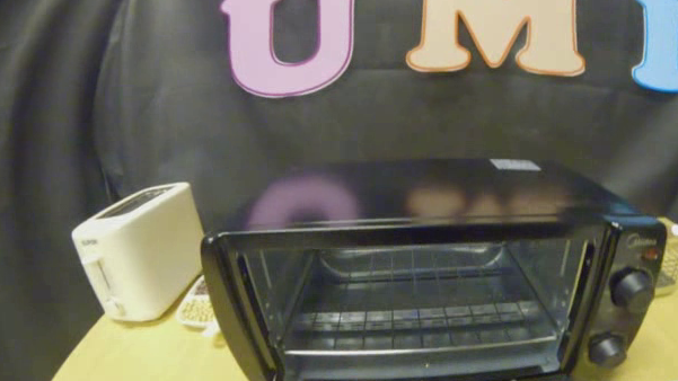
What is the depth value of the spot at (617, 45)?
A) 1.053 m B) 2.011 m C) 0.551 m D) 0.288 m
C
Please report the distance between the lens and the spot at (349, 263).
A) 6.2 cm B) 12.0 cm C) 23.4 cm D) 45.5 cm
D
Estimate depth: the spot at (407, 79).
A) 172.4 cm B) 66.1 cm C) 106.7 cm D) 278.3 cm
B
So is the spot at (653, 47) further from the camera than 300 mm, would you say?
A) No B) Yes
B
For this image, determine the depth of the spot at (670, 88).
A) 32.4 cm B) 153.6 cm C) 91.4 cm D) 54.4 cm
D
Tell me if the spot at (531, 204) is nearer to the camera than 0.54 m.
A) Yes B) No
A
